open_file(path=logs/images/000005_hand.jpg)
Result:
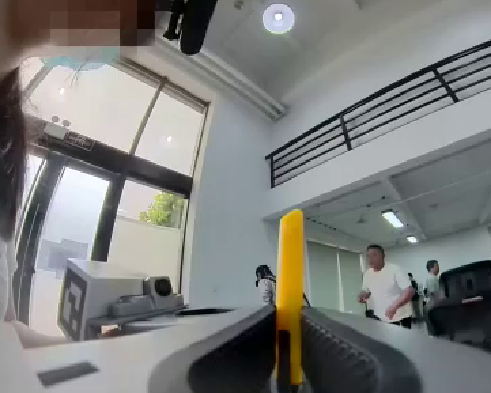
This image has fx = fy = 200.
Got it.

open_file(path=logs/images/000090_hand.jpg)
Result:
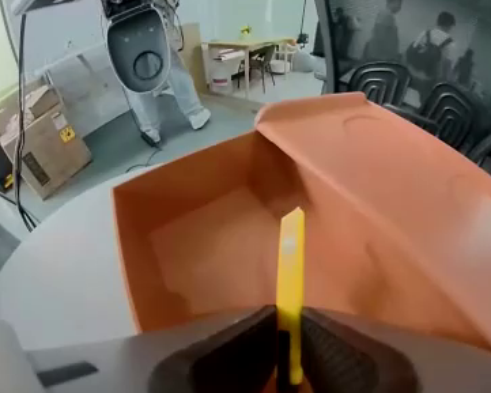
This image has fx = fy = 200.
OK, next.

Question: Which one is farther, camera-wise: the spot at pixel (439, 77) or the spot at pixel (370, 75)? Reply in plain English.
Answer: The spot at pixel (370, 75), by depth.

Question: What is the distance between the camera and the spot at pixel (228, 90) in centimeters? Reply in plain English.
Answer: It's roughly 315 centimeters from the lens.

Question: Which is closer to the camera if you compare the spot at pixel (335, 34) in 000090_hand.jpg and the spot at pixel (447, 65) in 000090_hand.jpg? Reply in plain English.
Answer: Looks like the spot at pixel (447, 65) in 000090_hand.jpg.

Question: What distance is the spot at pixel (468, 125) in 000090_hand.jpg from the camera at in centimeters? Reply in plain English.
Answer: Its depth is about 25 centimeters.

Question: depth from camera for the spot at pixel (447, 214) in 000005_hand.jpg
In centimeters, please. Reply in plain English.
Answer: The spot at pixel (447, 214) in 000005_hand.jpg sits about 330 centimeters away.

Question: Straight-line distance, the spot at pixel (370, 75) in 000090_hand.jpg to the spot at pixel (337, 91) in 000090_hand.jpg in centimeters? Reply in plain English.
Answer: Roughly 9 centimeters.

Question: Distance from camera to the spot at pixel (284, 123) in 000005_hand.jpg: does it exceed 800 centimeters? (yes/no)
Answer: no

